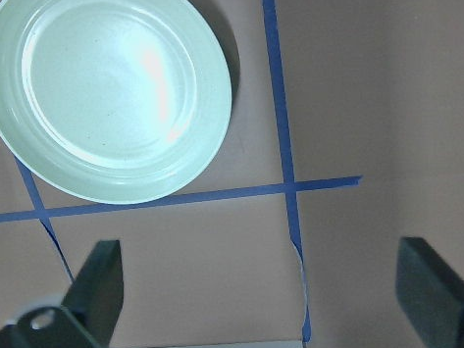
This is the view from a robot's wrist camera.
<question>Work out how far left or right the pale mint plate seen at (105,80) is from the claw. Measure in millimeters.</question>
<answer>Looks like 113 mm to the left.</answer>
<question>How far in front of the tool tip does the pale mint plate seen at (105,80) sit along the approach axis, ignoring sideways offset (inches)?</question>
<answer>8.7 in along the approach axis.</answer>
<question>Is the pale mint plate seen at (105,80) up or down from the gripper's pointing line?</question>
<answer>Move up.</answer>
